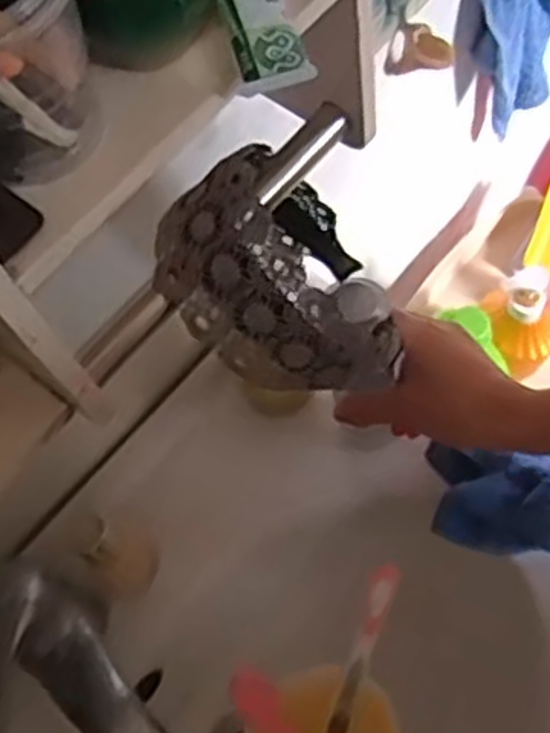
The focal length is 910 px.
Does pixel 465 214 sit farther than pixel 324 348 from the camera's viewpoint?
Yes

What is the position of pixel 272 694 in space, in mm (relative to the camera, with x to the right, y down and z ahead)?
(1, 188, 550)

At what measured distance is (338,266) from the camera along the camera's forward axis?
53.4 cm

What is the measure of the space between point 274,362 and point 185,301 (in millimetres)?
48

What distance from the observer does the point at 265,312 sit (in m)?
0.41

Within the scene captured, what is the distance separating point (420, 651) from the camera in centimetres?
71.3

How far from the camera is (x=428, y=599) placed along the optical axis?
0.71m

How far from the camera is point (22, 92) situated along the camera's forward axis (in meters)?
0.28

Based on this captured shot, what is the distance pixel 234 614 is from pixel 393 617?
121 mm

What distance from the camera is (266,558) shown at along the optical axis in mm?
723

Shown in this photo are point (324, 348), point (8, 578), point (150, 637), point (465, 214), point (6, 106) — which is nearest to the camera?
point (6, 106)

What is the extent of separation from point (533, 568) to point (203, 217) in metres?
0.36

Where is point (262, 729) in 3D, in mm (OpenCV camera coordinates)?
(-4, 205, 542)

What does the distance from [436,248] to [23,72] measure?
816 mm

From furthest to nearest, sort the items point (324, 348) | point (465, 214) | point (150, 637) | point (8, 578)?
1. point (465, 214)
2. point (150, 637)
3. point (8, 578)
4. point (324, 348)

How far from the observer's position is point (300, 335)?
414 millimetres

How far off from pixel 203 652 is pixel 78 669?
7.67 inches

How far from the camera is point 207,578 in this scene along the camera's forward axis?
2.359 ft

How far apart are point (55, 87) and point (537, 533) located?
449mm

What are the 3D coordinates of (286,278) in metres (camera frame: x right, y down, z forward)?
(0.006, -0.039, 0.400)

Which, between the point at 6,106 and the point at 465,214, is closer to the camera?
the point at 6,106

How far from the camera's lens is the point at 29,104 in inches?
11.36
